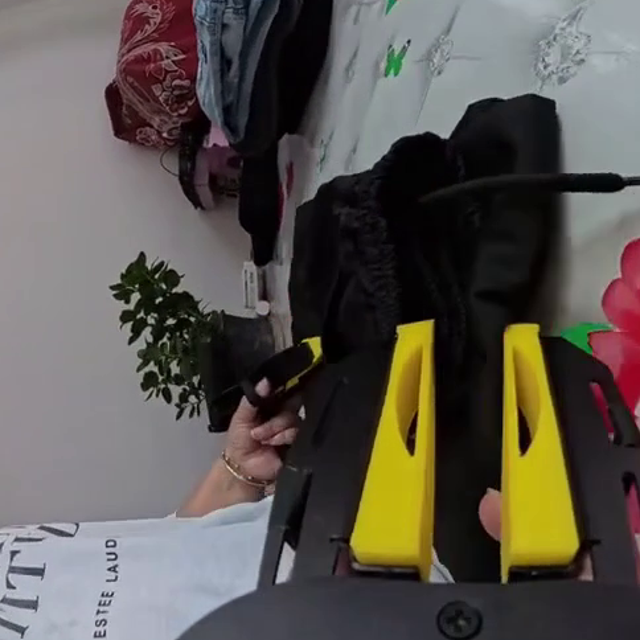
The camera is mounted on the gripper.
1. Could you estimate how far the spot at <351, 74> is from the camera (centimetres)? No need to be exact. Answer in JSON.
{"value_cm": 40}
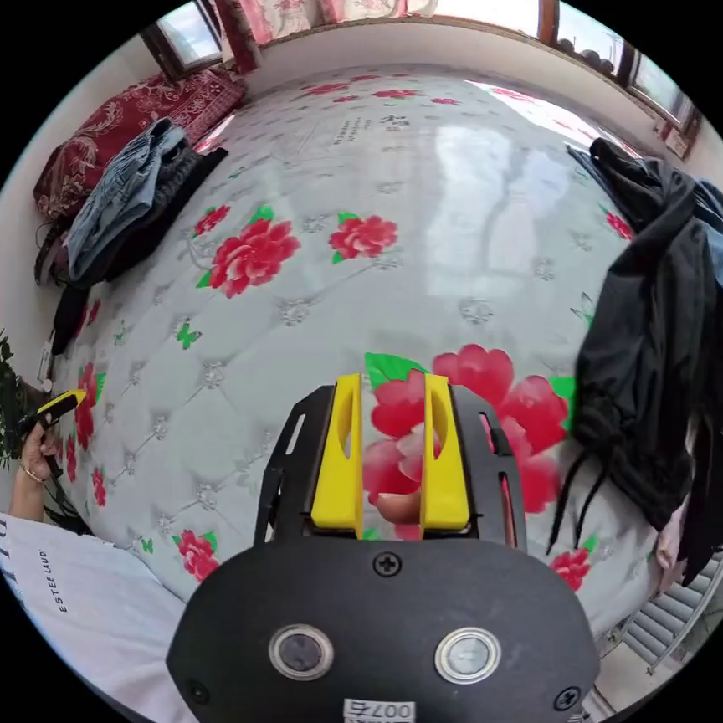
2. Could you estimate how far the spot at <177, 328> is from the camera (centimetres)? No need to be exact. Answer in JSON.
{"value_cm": 28}
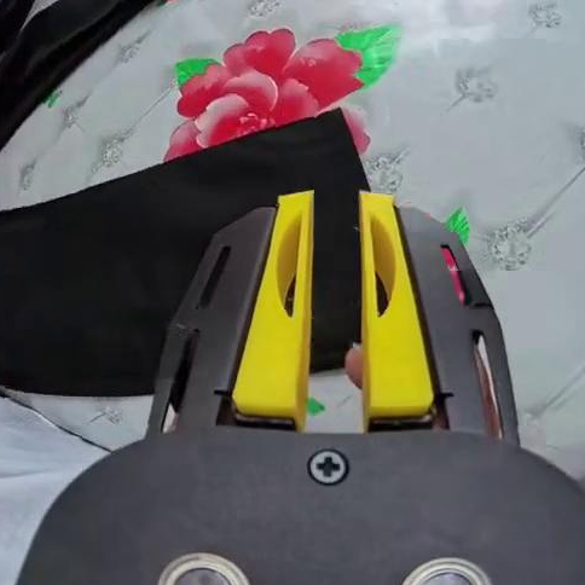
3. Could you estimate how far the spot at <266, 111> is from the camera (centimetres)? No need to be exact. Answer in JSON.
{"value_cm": 27}
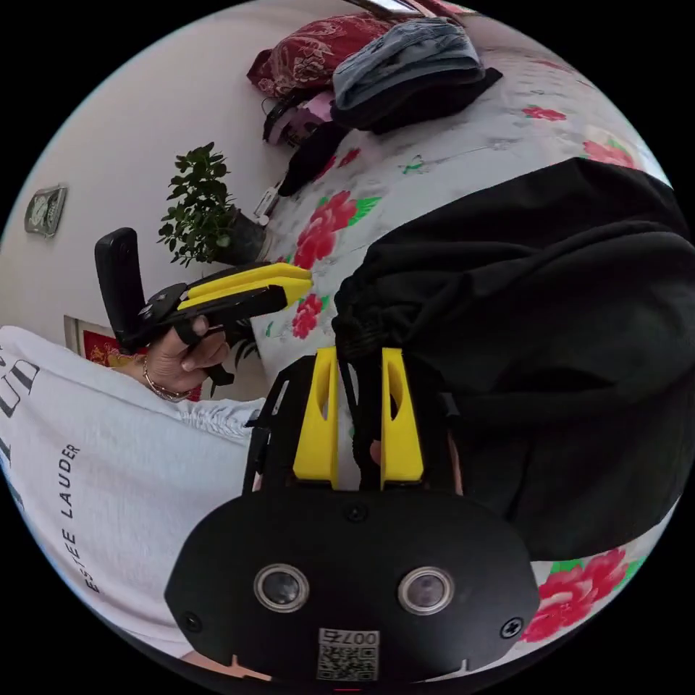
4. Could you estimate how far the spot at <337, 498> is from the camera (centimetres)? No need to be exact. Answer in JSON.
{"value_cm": 5}
